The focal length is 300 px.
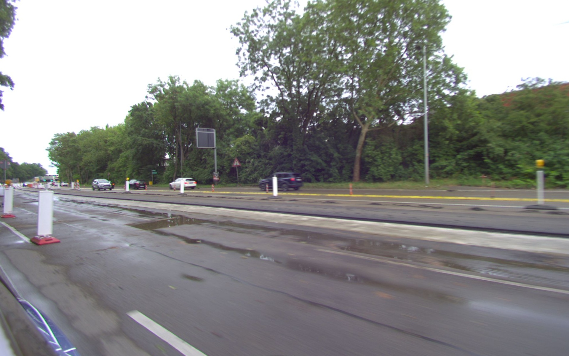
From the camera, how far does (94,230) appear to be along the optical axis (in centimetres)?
930

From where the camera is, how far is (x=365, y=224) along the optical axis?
28.6ft

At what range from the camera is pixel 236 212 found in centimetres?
1272

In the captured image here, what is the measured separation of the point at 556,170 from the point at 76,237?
2517 centimetres

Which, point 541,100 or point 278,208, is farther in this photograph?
point 541,100

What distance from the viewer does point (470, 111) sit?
70.8 ft

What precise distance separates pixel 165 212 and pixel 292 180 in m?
13.4

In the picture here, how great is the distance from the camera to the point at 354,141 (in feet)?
102

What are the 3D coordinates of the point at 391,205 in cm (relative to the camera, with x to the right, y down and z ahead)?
(468, 116, 1238)

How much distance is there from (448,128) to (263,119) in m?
17.9

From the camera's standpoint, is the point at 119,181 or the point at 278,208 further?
the point at 119,181

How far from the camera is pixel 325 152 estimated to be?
95.8 ft

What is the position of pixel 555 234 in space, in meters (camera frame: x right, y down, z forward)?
(5.97, 1.22, 6.42)

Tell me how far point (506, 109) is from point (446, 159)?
6.06 meters

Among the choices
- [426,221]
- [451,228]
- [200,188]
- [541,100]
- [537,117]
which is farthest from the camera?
[200,188]

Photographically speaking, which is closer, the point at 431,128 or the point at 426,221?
the point at 426,221

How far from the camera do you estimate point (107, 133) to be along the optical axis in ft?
242

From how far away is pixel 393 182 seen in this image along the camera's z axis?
80.5 feet

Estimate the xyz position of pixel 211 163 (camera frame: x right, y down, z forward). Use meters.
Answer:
(-9.12, -1.78, 39.52)

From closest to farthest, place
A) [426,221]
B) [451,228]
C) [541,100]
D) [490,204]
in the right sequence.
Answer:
[451,228] < [426,221] < [490,204] < [541,100]

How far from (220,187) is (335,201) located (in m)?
25.3

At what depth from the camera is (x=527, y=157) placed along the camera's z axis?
65.2ft

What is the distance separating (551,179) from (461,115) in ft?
24.9
